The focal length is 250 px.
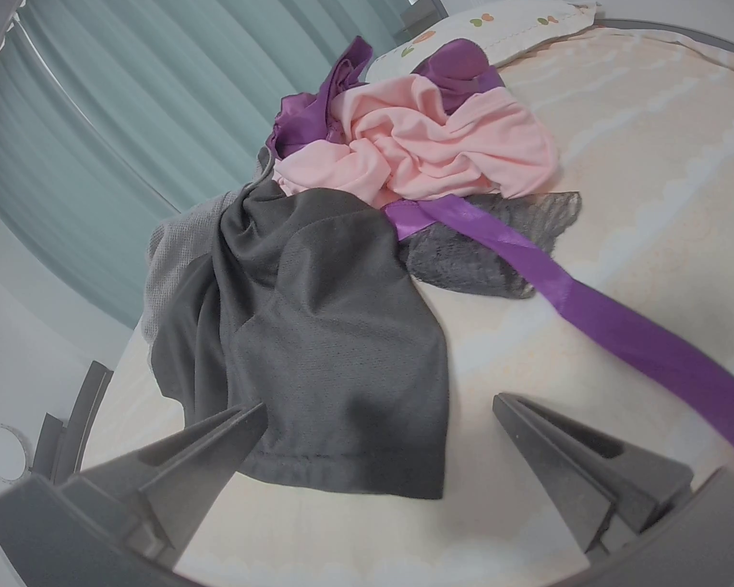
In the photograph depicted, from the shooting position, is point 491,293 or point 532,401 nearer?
point 532,401

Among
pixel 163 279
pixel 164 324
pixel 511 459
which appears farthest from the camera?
pixel 163 279

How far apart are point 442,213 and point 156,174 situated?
5.614 feet

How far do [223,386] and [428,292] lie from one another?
0.170 meters

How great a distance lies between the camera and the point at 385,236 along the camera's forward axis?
0.154 metres

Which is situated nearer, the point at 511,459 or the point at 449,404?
the point at 511,459

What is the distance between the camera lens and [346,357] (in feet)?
0.390

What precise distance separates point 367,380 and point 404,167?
14.1cm

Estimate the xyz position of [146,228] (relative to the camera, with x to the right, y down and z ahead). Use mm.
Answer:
(-1471, -412, 1291)

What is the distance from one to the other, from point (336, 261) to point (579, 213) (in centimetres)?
13.8

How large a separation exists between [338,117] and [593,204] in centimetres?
17.7

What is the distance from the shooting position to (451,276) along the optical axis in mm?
126

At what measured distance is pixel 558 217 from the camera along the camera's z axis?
105mm

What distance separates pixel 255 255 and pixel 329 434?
118 millimetres

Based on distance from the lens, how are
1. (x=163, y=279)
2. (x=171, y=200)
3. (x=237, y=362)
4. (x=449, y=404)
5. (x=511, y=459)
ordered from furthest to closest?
1. (x=171, y=200)
2. (x=163, y=279)
3. (x=237, y=362)
4. (x=449, y=404)
5. (x=511, y=459)

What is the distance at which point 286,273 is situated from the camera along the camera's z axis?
0.479 ft

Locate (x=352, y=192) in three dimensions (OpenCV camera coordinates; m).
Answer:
(-0.011, -0.070, 0.164)

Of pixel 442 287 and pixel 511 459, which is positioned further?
pixel 442 287

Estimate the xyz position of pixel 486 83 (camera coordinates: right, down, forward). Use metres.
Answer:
(0.099, -0.174, 0.152)

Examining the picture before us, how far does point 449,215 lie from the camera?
133 mm

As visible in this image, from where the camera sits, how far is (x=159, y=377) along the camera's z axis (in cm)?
20.0

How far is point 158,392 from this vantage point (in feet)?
0.960

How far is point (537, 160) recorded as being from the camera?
0.111 meters
